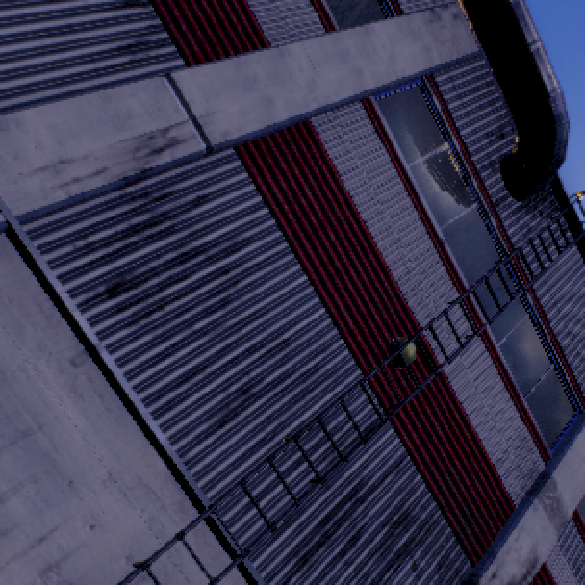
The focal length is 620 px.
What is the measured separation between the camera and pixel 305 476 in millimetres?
7626

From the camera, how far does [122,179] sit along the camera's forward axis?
7.25 m

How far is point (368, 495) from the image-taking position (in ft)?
26.5

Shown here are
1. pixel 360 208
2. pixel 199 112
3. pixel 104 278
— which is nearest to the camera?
pixel 104 278

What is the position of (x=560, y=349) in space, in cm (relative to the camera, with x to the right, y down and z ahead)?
(534, 112, 1159)

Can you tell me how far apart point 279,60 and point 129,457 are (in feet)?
18.5

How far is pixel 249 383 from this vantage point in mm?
7583

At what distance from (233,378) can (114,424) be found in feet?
4.91

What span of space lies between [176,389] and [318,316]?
2.30m

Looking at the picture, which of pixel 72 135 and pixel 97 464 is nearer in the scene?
pixel 97 464

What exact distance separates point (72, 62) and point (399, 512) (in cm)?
677

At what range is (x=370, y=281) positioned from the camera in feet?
30.1

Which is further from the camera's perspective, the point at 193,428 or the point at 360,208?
the point at 360,208

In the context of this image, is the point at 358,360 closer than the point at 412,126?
Yes

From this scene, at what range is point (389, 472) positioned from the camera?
838 centimetres

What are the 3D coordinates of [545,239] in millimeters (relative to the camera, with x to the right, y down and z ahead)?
(5172, -1054, 12223)

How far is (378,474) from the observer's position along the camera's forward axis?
826 centimetres

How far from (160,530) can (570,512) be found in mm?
7502

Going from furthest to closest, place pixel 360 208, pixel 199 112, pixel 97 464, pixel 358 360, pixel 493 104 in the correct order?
pixel 493 104 → pixel 360 208 → pixel 358 360 → pixel 199 112 → pixel 97 464

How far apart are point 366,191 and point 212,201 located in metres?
2.66

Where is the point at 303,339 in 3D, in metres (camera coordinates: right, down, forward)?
(0.18, 0.66, 8.21)

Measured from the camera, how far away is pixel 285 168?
29.1 feet

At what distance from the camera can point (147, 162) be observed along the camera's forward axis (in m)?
7.47
